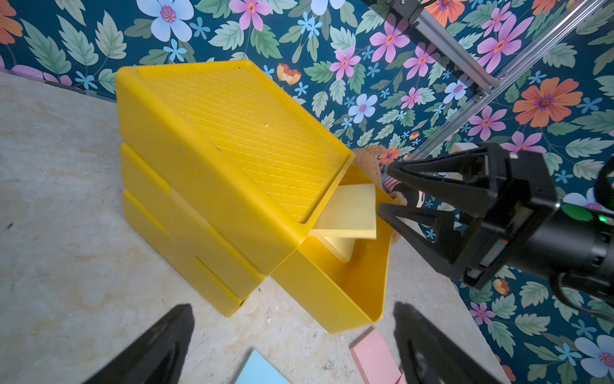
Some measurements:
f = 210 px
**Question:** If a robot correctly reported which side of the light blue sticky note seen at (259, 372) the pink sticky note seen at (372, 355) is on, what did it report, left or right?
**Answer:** right

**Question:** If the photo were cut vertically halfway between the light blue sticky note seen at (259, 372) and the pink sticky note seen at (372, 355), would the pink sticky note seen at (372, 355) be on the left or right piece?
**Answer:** right

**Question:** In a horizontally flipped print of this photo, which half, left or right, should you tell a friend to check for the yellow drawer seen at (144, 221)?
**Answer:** right

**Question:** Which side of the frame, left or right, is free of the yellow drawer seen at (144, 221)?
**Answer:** right

